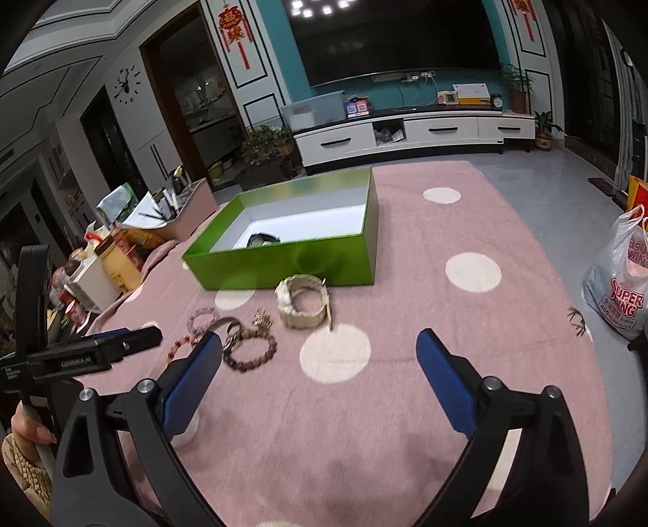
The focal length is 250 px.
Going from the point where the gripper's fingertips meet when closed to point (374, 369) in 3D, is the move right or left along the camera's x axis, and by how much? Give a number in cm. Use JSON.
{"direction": "right", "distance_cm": 4.8}

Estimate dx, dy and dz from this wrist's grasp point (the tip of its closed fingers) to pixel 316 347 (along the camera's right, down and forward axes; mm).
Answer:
(-5, 51, 120)

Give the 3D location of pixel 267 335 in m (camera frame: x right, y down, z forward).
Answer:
(-0.061, 0.083, 0.275)

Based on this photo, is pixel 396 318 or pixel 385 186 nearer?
pixel 396 318

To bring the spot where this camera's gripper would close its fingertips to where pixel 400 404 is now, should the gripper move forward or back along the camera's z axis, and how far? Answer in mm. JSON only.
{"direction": "forward", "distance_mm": 49}

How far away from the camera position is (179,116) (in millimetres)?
2164

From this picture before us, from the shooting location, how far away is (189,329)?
32.1 centimetres

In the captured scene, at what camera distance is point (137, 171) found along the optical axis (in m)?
2.507

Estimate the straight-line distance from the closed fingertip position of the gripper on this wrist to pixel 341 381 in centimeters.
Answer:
11.2

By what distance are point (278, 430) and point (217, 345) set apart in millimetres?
140

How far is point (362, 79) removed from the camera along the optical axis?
5.312 feet

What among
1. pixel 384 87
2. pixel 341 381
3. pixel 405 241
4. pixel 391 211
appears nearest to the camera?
pixel 341 381

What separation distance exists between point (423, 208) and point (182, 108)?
4475 millimetres

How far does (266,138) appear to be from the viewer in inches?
73.69

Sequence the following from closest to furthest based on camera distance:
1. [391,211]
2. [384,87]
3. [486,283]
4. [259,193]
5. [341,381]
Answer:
[341,381], [486,283], [391,211], [259,193], [384,87]

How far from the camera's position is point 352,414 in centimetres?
18.4

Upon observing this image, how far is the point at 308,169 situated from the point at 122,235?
65.53 inches

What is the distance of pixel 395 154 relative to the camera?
1747 mm

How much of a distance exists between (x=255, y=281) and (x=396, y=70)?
80.28 inches

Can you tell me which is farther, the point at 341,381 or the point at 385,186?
the point at 385,186

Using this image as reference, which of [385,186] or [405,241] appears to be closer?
[405,241]

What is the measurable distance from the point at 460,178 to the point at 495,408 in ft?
1.651

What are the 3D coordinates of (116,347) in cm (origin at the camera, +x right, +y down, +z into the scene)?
(-14.7, 6.0, 12.6)

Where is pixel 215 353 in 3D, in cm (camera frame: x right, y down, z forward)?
(-4.8, 4.1, 10.3)

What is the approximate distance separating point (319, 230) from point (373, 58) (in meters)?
1.902

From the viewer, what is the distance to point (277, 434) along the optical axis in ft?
0.602

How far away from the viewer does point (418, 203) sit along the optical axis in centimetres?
40.6
